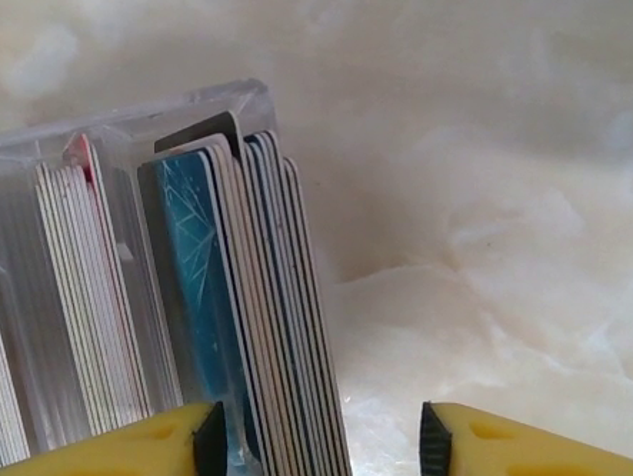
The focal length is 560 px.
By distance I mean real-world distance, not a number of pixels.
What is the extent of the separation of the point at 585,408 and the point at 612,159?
6.7 cm

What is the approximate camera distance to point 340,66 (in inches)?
5.73

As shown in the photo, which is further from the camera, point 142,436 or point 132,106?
point 132,106

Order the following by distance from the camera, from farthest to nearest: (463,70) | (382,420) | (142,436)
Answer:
(382,420) > (463,70) > (142,436)

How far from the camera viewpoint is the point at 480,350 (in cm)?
15.4

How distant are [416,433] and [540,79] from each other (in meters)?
0.102

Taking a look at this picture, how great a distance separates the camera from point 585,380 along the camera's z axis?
5.95 inches

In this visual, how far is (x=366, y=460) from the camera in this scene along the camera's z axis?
0.165 m

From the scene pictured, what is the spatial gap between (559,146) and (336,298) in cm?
7.1

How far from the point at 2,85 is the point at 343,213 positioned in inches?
4.18

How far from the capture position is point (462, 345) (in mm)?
154

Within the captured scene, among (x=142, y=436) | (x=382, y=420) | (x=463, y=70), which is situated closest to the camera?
(x=142, y=436)

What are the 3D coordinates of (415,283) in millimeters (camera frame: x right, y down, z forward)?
(27, 12, 153)

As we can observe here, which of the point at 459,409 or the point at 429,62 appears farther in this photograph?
the point at 429,62

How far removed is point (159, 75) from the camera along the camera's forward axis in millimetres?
153

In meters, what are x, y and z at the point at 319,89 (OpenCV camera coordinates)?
(0.001, -0.039, 0.148)

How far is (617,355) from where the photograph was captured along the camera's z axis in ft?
0.487

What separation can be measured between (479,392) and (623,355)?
3.9 cm

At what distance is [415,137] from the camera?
14.6 centimetres

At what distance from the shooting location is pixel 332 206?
0.501 ft

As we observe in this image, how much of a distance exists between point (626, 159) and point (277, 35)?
9.5 cm

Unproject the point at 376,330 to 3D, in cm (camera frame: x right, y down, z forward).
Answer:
(1.7, 2.6, 15.7)
